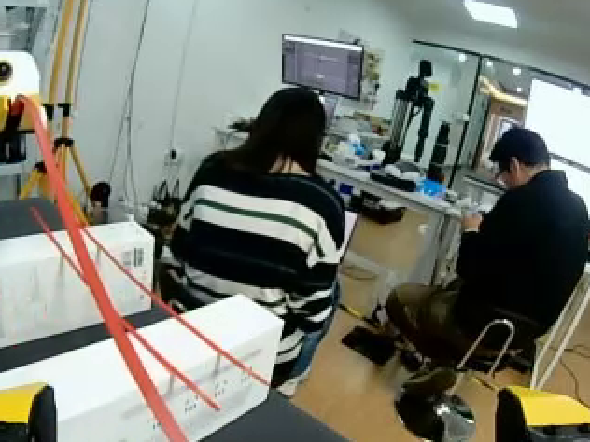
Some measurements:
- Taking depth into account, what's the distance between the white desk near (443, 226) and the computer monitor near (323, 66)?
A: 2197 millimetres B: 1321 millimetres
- B
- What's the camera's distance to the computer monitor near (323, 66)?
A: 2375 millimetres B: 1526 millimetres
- A
